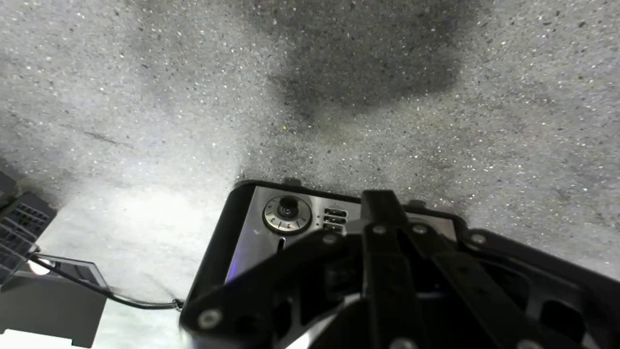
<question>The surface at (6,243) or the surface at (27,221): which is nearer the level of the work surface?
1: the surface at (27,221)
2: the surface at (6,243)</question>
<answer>1</answer>
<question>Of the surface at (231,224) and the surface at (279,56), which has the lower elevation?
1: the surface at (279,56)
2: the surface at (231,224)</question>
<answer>1</answer>
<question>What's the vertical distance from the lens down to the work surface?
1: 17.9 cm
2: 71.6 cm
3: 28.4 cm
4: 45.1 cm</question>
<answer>3</answer>
